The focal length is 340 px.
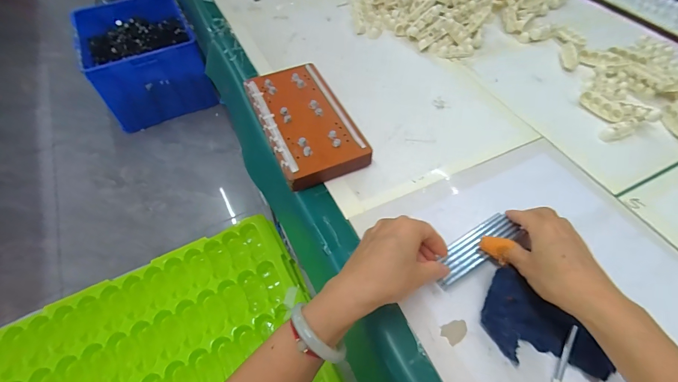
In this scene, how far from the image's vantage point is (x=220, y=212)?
153.0 cm

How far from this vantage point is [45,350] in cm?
47.8

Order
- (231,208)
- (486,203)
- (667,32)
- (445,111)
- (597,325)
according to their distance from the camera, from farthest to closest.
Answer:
(231,208)
(667,32)
(445,111)
(486,203)
(597,325)

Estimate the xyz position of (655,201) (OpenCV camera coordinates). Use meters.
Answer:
(0.393, 0.014, 0.421)

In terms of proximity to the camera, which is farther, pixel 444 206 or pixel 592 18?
pixel 592 18

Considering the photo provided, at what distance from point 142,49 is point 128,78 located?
232 mm

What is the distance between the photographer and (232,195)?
65.39 inches

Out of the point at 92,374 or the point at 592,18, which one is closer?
the point at 92,374

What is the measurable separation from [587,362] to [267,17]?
764 mm

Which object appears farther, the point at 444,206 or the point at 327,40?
the point at 327,40

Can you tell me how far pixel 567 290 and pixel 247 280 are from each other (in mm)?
425

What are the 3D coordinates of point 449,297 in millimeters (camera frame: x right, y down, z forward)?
(115, 111, 354)

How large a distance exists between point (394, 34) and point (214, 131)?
1.312 metres

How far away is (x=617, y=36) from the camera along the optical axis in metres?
0.648

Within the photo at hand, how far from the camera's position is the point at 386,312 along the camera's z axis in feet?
1.118

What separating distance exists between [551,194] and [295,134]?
33.6 cm

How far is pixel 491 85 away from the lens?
1.884 feet

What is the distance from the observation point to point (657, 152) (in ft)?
1.549

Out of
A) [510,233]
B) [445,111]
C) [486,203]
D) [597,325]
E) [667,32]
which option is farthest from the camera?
[667,32]

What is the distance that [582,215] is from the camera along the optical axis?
0.407 metres

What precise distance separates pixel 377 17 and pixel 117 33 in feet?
5.669

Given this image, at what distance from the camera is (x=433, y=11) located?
24.39 inches

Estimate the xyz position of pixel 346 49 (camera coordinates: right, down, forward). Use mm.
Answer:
(14, -272, 652)
